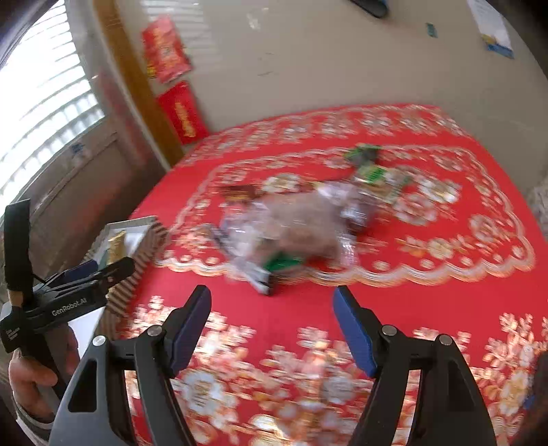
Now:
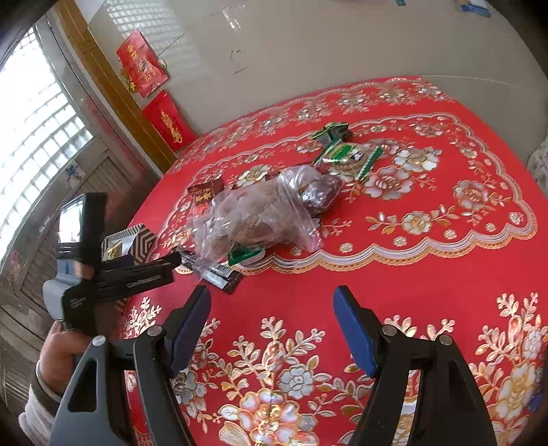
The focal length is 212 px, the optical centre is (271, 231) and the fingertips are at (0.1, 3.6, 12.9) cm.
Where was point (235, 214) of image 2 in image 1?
[281, 222]
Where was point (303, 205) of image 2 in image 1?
[344, 221]
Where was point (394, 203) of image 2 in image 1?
[420, 229]
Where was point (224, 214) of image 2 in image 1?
[269, 221]
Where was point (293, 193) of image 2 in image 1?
[335, 209]
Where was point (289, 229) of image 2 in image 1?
[332, 243]
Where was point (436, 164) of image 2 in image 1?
[456, 197]
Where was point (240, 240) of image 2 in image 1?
[284, 249]
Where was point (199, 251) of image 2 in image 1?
[233, 255]
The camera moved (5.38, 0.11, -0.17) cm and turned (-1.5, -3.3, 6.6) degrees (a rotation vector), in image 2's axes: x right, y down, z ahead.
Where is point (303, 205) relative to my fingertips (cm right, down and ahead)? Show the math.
Same point in image 1: (344, 221)
Lens distortion: small
Corrected for the turn = (344, 221) rotated by (1.5, 3.3, -6.6) degrees = (356, 206)
Disparity in x = 356 - 303 = 53 px
Pixels from centre = 356 - 271 = 85 px
Depth = (focal length * move right - pixels from centre * move ahead) / disparity = (212 * 5.38 - 85 * (-0.17)) / 53 = (1140.56 - (-14.45)) / 53 = 1155.01 / 53 = 21.8 cm
Right of the camera = (x - centre x) * depth / focal length = (303 - 271) * 21.8 / 212 = 3.3 cm
Down from the camera = (y - centre y) * depth / focal length = (205 - 231) * 21.8 / 212 = -2.7 cm
Offset = (right, down, depth) - fingertips = (3.3, -2.7, 21.8) - (0.1, 3.6, 12.9) = (3.2, -6.3, 8.9) cm
Would the fingertips close on that exact spot? no
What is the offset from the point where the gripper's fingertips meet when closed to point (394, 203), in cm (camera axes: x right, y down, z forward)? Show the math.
Same point in image 1: (420, 229)
Lens distortion: too large to triangulate
Depth ~ 18.8 cm
Right of the camera ~ 12.5 cm
Down from the camera ~ -2.8 cm
Offset = (right, down, depth) - fingertips = (12.5, -2.8, 18.8) - (0.1, 3.6, 12.9) = (12.4, -6.4, 5.9) cm
Would the fingertips close on that exact spot? no
